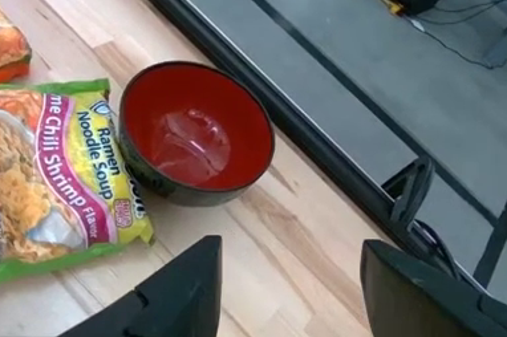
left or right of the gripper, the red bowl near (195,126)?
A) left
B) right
A
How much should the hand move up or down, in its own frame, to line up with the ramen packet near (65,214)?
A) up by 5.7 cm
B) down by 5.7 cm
B
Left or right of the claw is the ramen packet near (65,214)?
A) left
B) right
A
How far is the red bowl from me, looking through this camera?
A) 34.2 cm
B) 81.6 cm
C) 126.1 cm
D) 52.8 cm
A
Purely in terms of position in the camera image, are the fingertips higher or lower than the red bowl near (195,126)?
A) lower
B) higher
A
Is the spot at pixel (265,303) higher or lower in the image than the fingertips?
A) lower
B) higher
A
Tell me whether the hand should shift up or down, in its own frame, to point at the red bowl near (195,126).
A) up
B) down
B
